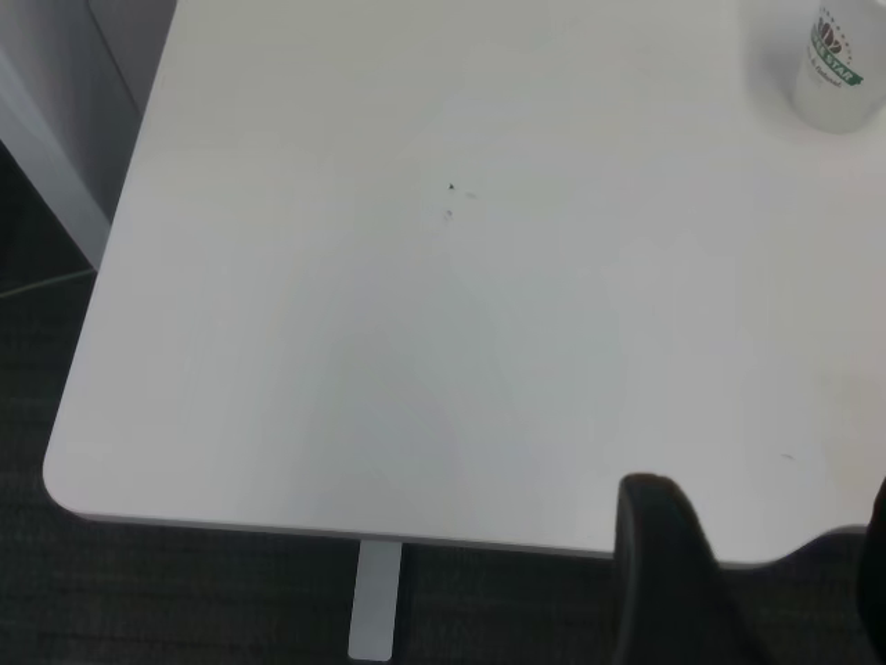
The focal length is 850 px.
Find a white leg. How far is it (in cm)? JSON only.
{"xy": [374, 613], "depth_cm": 118.1}
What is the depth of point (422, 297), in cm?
52.5
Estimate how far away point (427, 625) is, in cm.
119.6
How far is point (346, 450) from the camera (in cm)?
48.2
